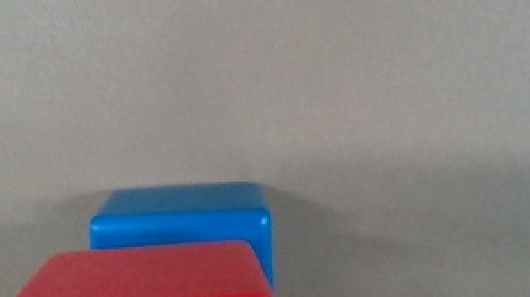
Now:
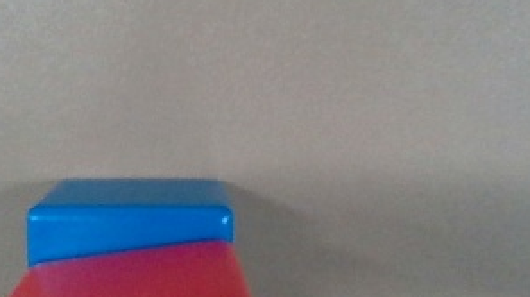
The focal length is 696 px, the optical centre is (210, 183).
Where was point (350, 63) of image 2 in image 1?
[371, 69]
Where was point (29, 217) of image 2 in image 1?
[91, 227]
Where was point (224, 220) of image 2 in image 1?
[263, 221]
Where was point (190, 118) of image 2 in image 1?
[227, 128]
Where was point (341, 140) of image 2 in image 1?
[366, 140]
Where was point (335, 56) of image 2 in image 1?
[357, 64]
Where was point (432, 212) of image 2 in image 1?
[455, 202]
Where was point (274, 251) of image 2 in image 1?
[310, 245]
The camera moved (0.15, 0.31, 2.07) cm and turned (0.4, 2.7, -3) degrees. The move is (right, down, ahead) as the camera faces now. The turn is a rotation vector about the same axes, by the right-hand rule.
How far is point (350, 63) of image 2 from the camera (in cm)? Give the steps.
In image 1: (371, 69)
Lens distortion: small
With the camera's turn undone = (371, 69) rotated by (-0.4, -2.7, 3) degrees = (342, 83)
Parallax in y = 83 - 63 = 20 px
Pixels from centre = 83 - 183 = -100 px
Depth = (focal length * move down - pixels from centre * move ahead) / parallax = (696 * 0.31 - (-100) * 2.07) / 20 = (215.76 - (-207)) / 20 = 422.76 / 20 = 21.1 cm
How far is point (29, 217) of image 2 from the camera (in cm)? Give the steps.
In image 1: (91, 227)
Lens distortion: small
With the camera's turn undone = (91, 227) rotated by (-0.4, -2.7, 3) degrees = (55, 225)
Parallax in x = 55 - 29 = 26 px
Pixels from centre = 55 - 210 = -155 px
Depth = (focal length * move right - pixels from centre * move ahead) / parallax = (696 * 0.15 - (-155) * 2.07) / 26 = (104.4 - (-320.85)) / 26 = 425.25 / 26 = 16.4 cm
